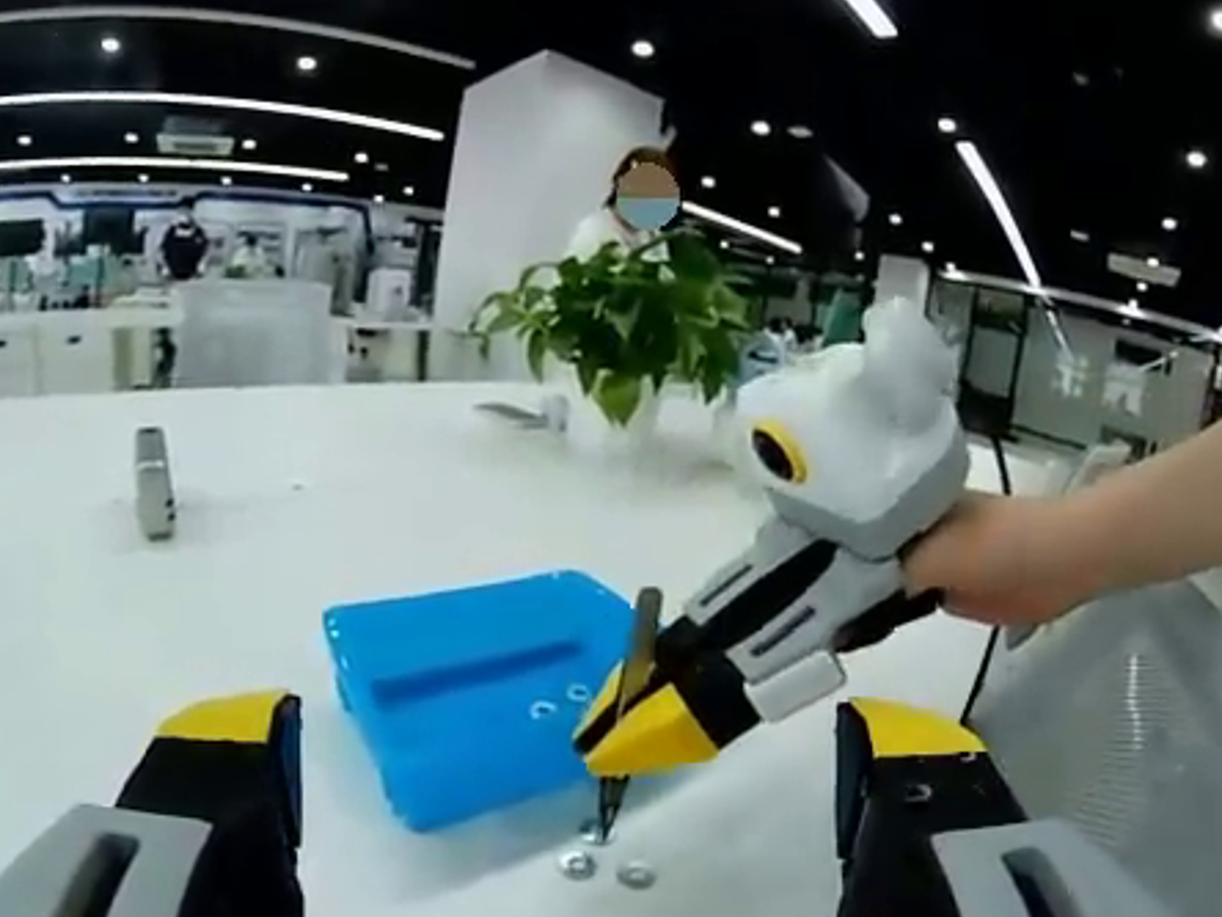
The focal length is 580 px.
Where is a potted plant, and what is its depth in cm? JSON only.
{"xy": [637, 323], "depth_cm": 75.0}
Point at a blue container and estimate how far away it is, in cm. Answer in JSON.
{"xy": [466, 684], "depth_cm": 31.1}
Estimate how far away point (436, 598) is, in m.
0.309
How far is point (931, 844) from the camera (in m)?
0.050
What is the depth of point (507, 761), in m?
0.215
